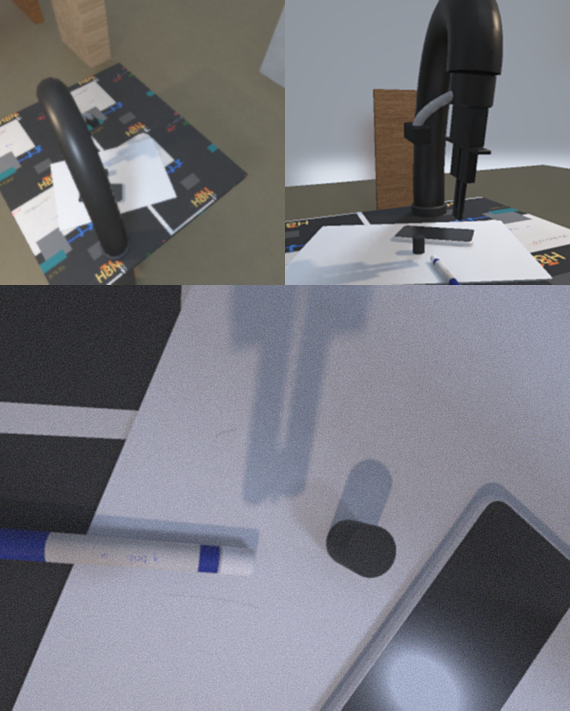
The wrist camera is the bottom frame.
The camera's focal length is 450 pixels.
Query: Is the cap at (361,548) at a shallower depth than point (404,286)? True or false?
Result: True.
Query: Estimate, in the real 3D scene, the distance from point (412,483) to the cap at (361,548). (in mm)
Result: 51 millimetres.
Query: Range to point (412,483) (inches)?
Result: 8.2 inches.
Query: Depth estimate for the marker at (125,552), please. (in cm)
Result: 17.1 centimetres.
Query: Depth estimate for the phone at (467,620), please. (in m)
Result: 0.207 metres.
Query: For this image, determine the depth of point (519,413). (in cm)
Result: 21.8 centimetres.
